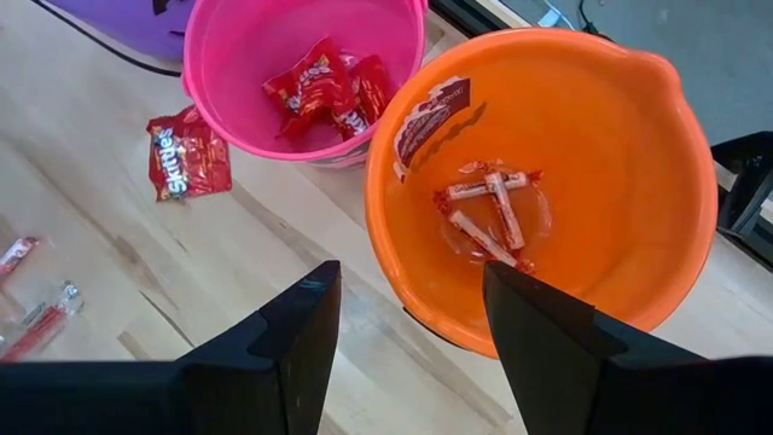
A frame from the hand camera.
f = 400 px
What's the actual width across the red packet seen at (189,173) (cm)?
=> 7.0 centimeters
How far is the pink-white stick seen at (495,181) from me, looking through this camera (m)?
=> 0.300 meters
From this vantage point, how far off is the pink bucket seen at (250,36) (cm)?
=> 28.5 centimeters
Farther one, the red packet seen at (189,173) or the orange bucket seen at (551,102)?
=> the red packet
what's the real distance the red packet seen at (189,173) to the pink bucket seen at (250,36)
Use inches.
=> 5.3 inches
